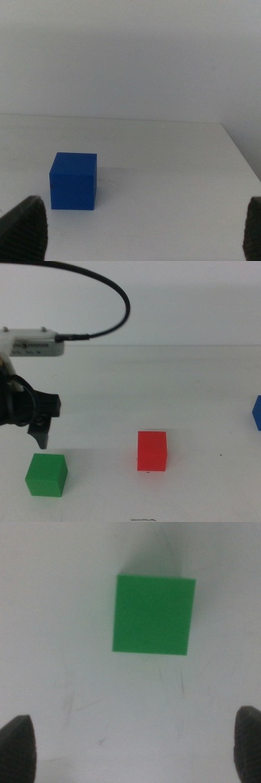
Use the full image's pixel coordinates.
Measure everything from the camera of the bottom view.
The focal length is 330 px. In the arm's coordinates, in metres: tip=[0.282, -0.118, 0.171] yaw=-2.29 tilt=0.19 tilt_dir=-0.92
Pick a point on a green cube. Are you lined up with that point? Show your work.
Green cube: pixel (154, 615)
Where the gripper would land: (126, 656)
Gap right in the picture ≈ 0.016 m
Gap up in the picture ≈ 0.034 m
Picture right, in the arm's axes = (cos(yaw), sin(yaw)) = (cos(-2.29), sin(-2.29)) = (-0.659, -0.752)
Picture up, in the arm's axes = (-sin(yaw), cos(yaw)) = (0.752, -0.659)
Move = gap right × picture right + gap up × picture up = 0.016 × (-0.659, -0.752) + 0.034 × (0.752, -0.659) = (0.015, -0.034) m
Goal = tip + move = (0.282, -0.118) + (0.015, -0.034) = (0.297, -0.152) m
Length of the move = √(0.015² + (-0.034)²) = 0.037 m
Lined up (within 0.02 m)? 0.037 ≥ 0.02, so no
